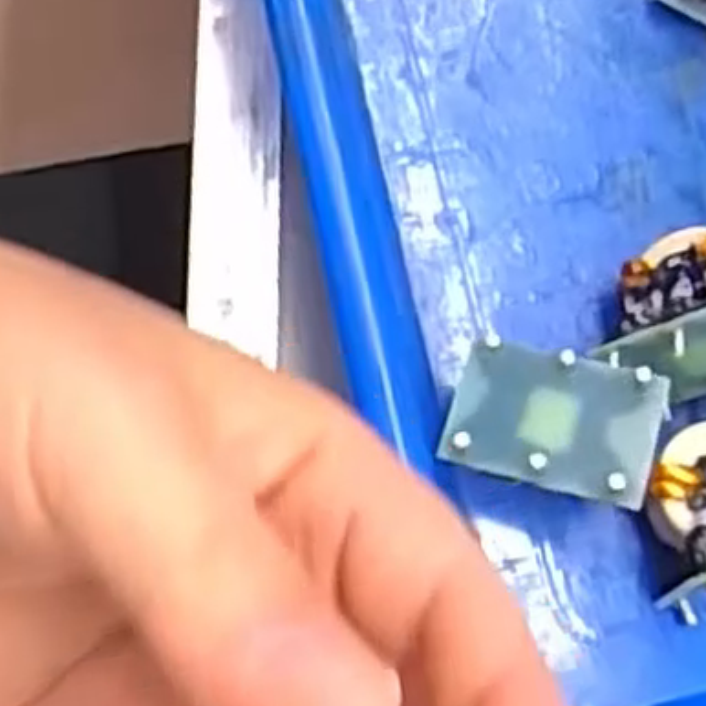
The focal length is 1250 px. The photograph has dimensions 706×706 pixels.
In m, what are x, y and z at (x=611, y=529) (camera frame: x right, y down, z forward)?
(0.054, 0.036, 0.263)

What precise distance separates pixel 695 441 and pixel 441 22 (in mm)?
114

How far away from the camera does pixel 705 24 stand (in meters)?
0.291

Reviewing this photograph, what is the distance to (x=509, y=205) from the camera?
0.282m

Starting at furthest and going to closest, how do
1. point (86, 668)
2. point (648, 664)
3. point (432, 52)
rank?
point (432, 52)
point (648, 664)
point (86, 668)

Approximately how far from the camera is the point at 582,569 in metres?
0.261

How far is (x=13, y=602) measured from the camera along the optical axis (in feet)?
0.597

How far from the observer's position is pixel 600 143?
0.287 metres

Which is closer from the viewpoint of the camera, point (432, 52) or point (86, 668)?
point (86, 668)

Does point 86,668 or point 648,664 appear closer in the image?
point 86,668

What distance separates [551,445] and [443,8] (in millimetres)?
114

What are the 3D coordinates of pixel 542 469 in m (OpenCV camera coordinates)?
(0.035, 0.021, 0.233)

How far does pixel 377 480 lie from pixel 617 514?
101 millimetres

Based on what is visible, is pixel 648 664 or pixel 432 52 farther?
pixel 432 52

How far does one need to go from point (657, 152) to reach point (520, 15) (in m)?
0.047

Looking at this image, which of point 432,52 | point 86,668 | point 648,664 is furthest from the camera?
point 432,52

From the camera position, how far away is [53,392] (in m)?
0.158

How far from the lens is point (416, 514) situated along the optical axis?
17.3 cm

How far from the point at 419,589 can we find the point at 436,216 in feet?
0.422

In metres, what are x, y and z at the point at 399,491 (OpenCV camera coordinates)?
(0.007, 0.019, 0.176)

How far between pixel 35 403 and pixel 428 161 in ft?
0.477

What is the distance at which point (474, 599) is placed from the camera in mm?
163

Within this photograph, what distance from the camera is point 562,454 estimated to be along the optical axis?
0.237m
